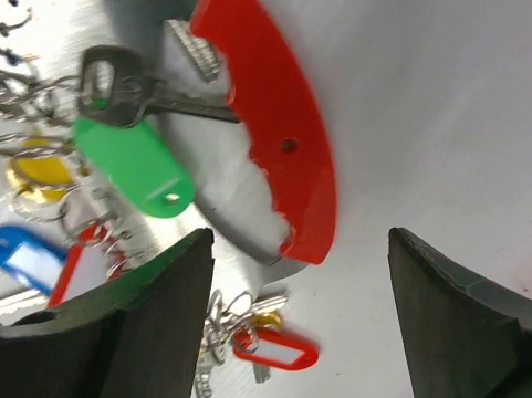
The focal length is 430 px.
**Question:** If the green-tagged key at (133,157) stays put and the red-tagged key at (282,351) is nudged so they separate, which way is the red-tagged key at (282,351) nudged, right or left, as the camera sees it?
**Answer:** Right.

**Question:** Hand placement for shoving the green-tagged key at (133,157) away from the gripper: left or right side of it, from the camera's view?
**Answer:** Right.

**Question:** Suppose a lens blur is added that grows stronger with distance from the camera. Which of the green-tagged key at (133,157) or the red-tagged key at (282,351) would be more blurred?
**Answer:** The red-tagged key.

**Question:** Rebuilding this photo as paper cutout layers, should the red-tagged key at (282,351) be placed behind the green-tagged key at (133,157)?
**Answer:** Yes.

